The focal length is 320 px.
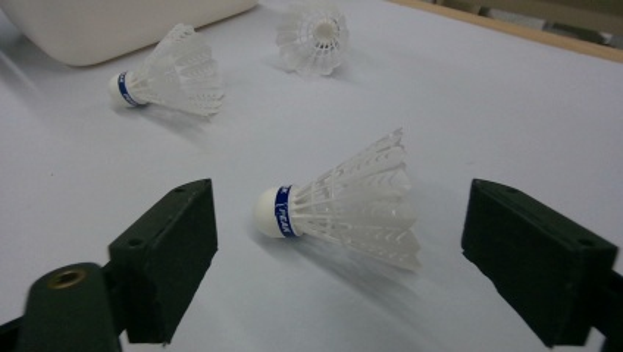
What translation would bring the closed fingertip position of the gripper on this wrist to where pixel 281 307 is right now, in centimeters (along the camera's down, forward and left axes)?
(5.2, 2.9, 2.2)

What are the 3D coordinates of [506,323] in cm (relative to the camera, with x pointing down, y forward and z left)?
(6.3, 13.6, -8.4)

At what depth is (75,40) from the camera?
27.4 centimetres

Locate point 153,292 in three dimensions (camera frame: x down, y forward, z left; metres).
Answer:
(0.024, 0.064, 0.032)

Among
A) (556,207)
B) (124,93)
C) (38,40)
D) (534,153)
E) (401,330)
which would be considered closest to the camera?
(401,330)

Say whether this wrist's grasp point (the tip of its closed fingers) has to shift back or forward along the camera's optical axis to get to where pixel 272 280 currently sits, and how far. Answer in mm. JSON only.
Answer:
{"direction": "forward", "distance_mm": 38}

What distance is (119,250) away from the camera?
6.1 centimetres

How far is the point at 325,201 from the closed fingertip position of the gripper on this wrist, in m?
0.028

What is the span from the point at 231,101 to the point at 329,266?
0.533 ft

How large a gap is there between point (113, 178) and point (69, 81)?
0.149m

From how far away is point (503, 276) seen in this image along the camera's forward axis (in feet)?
0.269

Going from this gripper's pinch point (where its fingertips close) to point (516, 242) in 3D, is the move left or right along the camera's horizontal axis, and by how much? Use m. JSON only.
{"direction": "right", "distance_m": 0.041}

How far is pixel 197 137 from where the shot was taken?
0.741 feet

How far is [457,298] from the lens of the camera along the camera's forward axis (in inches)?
5.65

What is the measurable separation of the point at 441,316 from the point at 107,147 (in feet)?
0.746

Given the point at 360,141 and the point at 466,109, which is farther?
the point at 466,109

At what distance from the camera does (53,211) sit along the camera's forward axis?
7.10 inches

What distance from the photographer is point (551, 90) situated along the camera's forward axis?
265 mm

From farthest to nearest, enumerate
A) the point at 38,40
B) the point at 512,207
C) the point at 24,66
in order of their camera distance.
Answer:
the point at 24,66, the point at 38,40, the point at 512,207

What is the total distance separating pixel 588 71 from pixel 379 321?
310 mm

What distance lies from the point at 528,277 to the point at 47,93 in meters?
0.347

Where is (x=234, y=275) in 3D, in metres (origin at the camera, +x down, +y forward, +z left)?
(0.048, 0.153, 0.037)

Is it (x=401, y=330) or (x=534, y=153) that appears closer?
(x=401, y=330)

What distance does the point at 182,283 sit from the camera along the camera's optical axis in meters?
0.075

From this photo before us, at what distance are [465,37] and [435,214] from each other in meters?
0.254

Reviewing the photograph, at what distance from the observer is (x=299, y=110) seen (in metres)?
0.248

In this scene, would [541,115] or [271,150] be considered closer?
[271,150]
